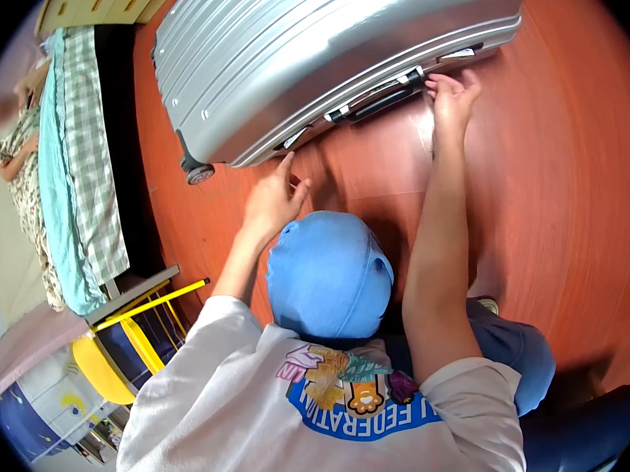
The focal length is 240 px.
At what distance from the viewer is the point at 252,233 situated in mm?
307

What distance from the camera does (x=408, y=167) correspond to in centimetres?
47.0

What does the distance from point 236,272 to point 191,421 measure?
20.9 centimetres

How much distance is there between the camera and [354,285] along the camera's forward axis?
230mm

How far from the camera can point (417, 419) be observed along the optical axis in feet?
0.525

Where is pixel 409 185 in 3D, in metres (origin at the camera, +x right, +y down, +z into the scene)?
(0.199, -0.107, 0.479)

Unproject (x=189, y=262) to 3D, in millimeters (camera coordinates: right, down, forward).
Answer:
(-589, 123, 1028)

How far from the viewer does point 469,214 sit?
0.437 m

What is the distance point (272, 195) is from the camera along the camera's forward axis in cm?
32.3

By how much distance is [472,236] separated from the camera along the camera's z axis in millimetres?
449

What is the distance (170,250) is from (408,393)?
1.245 meters

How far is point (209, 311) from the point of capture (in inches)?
12.14

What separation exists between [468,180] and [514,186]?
11.7 centimetres

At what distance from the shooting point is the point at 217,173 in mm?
746

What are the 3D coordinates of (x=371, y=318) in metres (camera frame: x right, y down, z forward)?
(0.070, 0.103, 0.284)

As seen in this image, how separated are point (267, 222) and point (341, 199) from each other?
0.299 m

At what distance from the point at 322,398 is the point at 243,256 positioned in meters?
0.199

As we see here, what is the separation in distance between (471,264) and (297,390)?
0.469m
